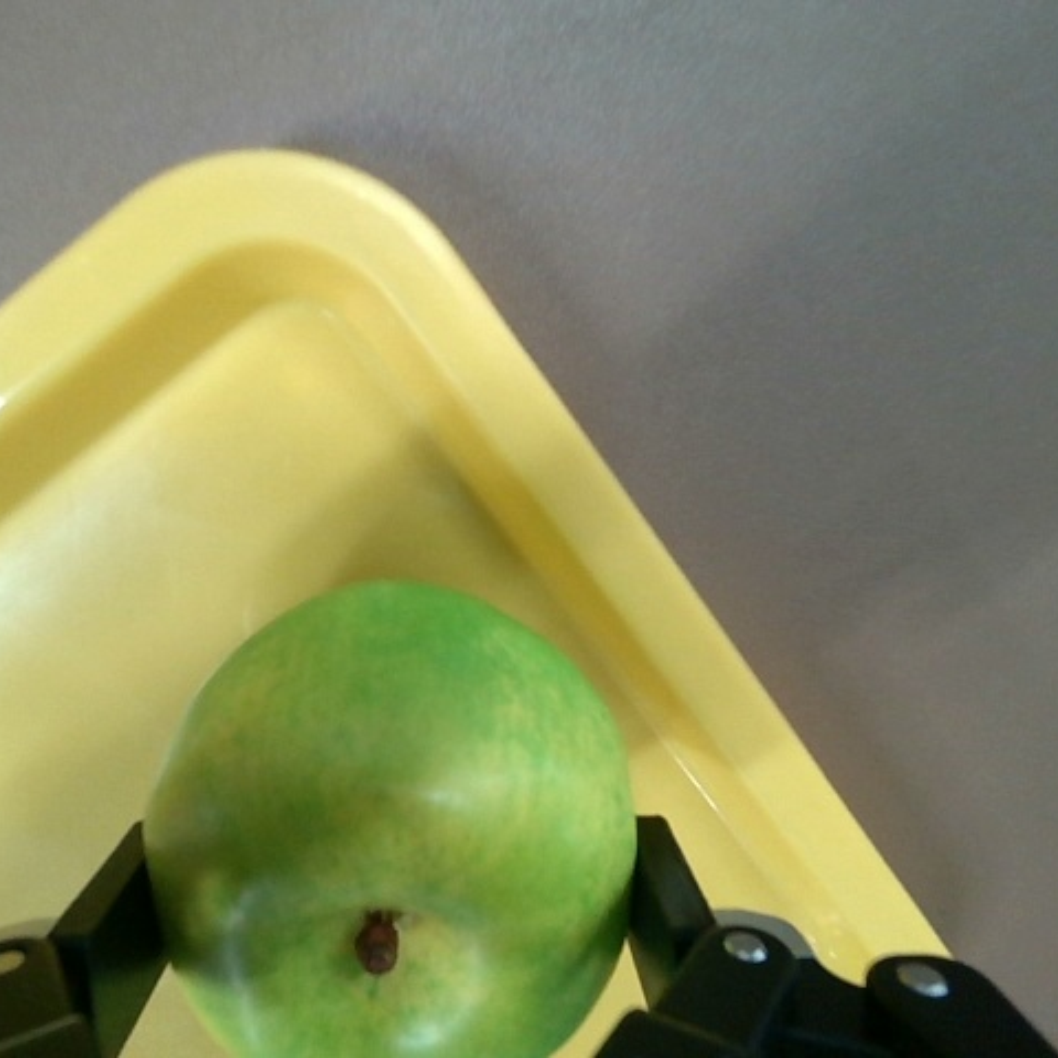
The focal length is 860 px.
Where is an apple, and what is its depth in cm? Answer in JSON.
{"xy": [391, 838], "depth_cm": 11.5}
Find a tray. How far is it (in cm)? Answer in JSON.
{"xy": [258, 397], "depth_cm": 17.0}
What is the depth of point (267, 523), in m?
0.177
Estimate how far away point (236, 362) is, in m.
0.168
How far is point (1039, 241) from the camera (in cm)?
17.5
